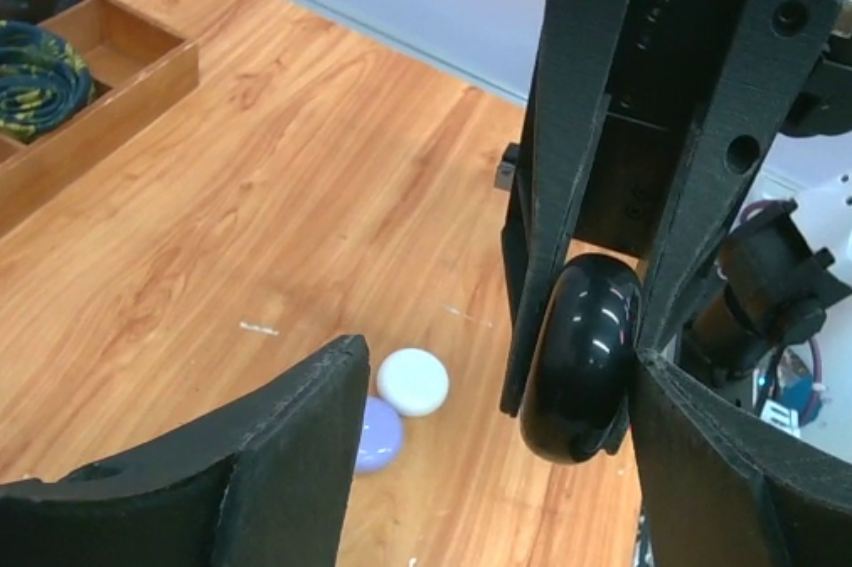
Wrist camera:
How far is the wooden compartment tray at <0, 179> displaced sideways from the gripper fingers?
The TCP must translate sideways to align with the wooden compartment tray at <0, 179>, by 31.7 cm left.

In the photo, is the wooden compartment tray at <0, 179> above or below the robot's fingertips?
The wooden compartment tray at <0, 179> appears above the robot's fingertips in the photo.

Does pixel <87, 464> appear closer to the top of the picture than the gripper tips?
No.

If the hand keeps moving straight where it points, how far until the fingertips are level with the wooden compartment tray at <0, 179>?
The axial distance from the jaws to the wooden compartment tray at <0, 179> is 22.0 cm.

